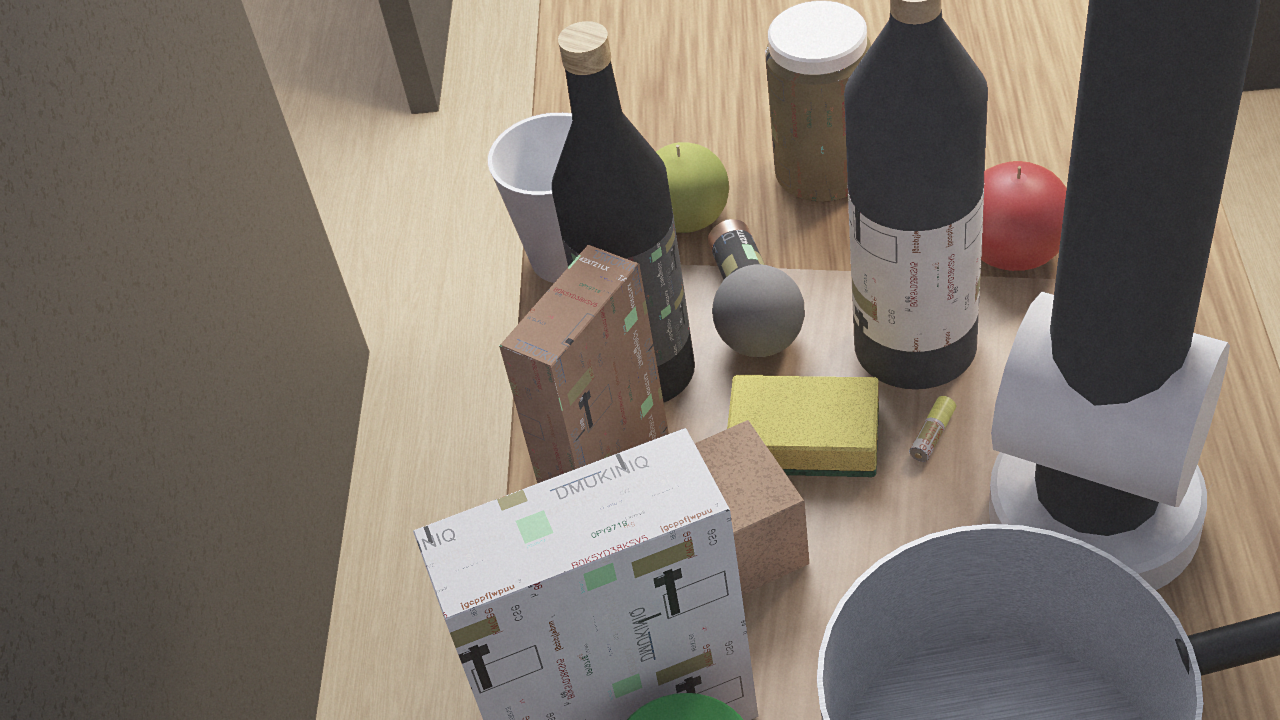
Q: Does the camera see the jar @ <812, 95> from a shorter distance than the box @ <586, 367>?
A: no
Q: Does the camera see pixel <901, 369> from a shorter distance than pixel <1086, 134>?
A: no
Q: Does the camera see pixel <1020, 625> from a shorter distance than pixel <713, 315>?
A: yes
Q: Does the camera see pixel <1174, 395> from a shorter distance than the ball @ <758, 310>?
A: yes
Q: Does the camera see pixel <737, 363> from a shorter distance than the bottle @ <916, 199>?
A: no
